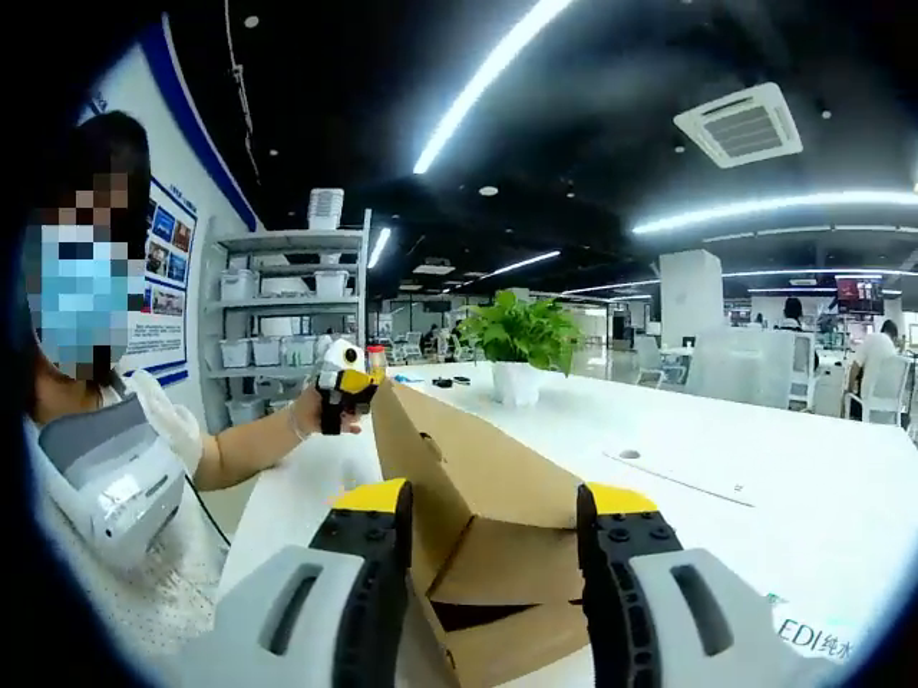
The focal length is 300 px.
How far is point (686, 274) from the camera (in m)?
4.405
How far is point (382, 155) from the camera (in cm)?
241.2
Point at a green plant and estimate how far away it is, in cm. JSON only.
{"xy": [514, 330], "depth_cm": 82.6}
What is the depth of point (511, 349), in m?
0.827
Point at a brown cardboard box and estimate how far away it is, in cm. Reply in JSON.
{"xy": [474, 572], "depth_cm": 8.3}
